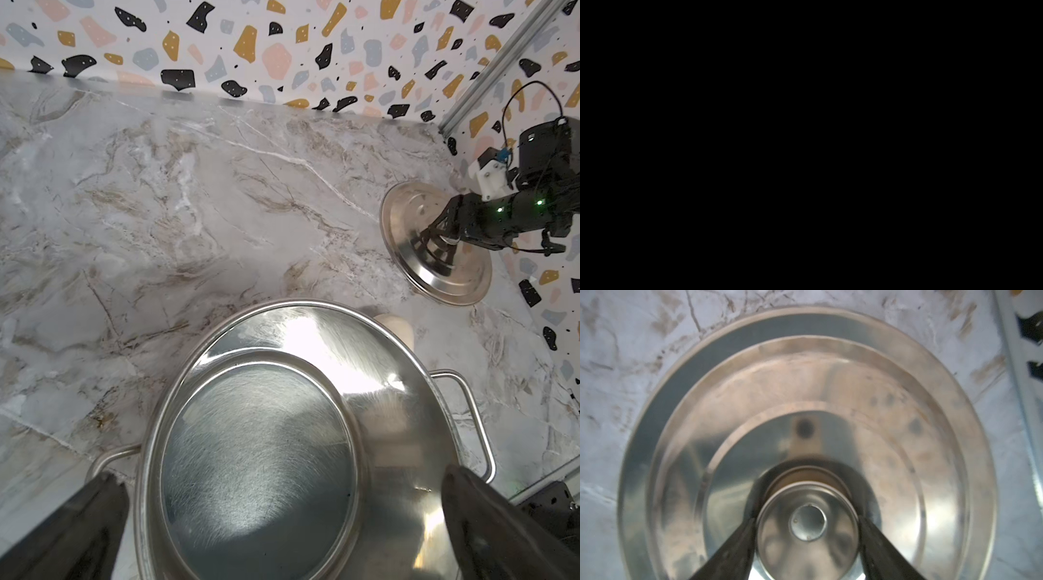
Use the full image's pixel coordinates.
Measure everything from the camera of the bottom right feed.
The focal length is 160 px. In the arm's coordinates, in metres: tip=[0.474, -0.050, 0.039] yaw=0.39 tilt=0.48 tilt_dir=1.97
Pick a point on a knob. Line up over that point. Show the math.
Knob: pixel (808, 523)
Going straight down, the gripper lands at: (808, 526)
Error right in the picture: about 0.000 m
Error up in the picture: about 0.004 m
Picture right, in the arm's axes = (cos(yaw), sin(yaw)) = (cos(0.39), sin(0.39)) = (0.925, 0.380)
Picture up, in the arm's axes = (-sin(yaw), cos(yaw)) = (-0.380, 0.925)
Move = error right * picture right + error up * picture up = 0.000 * (0.925, 0.380) + 0.004 * (-0.380, 0.925) = (-0.002, 0.004) m
Goal = tip + move = (0.474, -0.050) + (-0.002, 0.004) = (0.472, -0.046) m
Distance to move = sqrt((-0.002)^2 + 0.004^2) = 0.004 m
Already lined up (within 0.02 m)? 0.004 < 0.02, so yes
